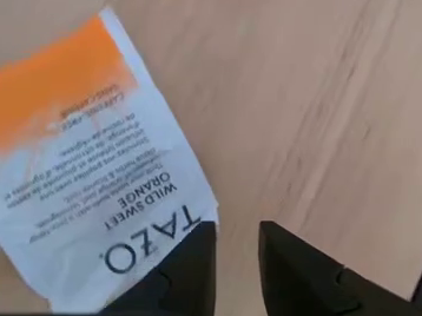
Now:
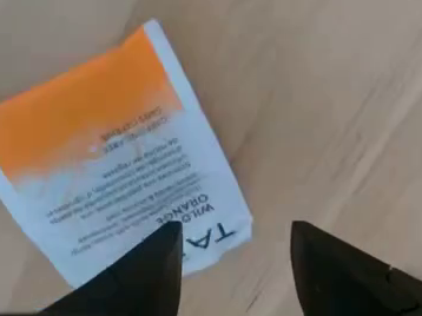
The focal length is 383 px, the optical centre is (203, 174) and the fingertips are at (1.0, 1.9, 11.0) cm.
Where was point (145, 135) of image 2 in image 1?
[103, 110]
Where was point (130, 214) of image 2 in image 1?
[90, 193]
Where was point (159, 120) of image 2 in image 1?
[116, 97]
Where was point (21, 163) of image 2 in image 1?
out of view
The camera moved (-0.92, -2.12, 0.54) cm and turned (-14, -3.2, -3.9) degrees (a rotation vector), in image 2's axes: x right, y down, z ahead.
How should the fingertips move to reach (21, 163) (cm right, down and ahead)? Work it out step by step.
In image 1: out of view, so can't triangulate
Estimated depth ~ 11.5 cm
Right of the camera = (x - centre x) * depth / focal length = (21 - 203) * 11.5 / 383 = -5.5 cm
Down from the camera = (y - centre y) * depth / focal length = (163 - 174) * 11.5 / 383 = -0.3 cm
Offset = (right, down, depth) - fingertips = (-5.5, -0.3, 11.5) - (1.0, 1.9, 11.0) = (-6.5, -2.2, 0.5) cm
Between the fingers? no
